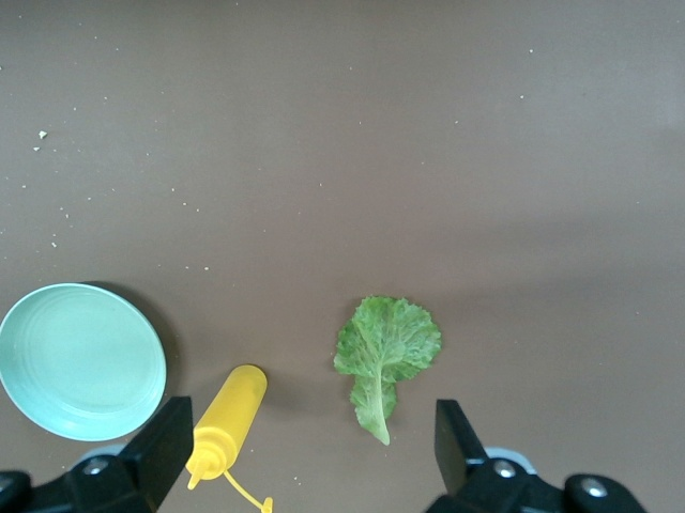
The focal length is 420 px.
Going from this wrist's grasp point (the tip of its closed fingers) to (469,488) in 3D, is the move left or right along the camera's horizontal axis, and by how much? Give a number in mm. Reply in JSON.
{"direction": "right", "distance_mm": 40}

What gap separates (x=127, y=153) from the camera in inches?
17.84

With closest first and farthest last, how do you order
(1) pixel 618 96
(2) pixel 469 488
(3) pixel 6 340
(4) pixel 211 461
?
(2) pixel 469 488 → (4) pixel 211 461 → (1) pixel 618 96 → (3) pixel 6 340

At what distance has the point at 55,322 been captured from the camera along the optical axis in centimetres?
48.7

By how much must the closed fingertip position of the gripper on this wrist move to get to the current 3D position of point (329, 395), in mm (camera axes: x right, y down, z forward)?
(-9, 109, 342)

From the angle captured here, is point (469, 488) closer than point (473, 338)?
Yes

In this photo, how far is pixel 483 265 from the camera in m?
0.468

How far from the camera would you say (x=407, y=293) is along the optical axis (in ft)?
1.565

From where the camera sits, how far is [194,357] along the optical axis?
0.499 m

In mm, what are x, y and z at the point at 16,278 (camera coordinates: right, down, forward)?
(-389, 24, 485)

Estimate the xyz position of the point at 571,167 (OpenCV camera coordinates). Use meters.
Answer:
(0.244, -0.099, 0.445)

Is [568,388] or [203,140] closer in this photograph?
[203,140]

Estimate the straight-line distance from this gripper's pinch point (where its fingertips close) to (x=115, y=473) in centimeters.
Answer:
7.7

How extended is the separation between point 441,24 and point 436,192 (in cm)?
17.2

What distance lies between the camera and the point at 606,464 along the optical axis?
20.17 inches

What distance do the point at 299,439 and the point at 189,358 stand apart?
0.169 metres

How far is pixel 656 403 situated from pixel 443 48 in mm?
484

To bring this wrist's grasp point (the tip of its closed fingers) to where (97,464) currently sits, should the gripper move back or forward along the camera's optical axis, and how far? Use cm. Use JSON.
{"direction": "back", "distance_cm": 5.8}

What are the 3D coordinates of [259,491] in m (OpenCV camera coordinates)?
(-0.112, 0.303, 0.534)

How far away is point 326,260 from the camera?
18.55 inches

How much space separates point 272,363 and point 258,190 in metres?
0.206

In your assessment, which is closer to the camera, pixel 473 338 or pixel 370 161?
pixel 370 161

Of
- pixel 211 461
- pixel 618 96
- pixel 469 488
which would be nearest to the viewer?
pixel 469 488

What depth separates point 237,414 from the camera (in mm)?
398

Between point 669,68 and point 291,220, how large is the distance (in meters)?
0.424

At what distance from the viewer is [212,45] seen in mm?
430

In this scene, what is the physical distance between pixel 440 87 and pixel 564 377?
1.201 ft
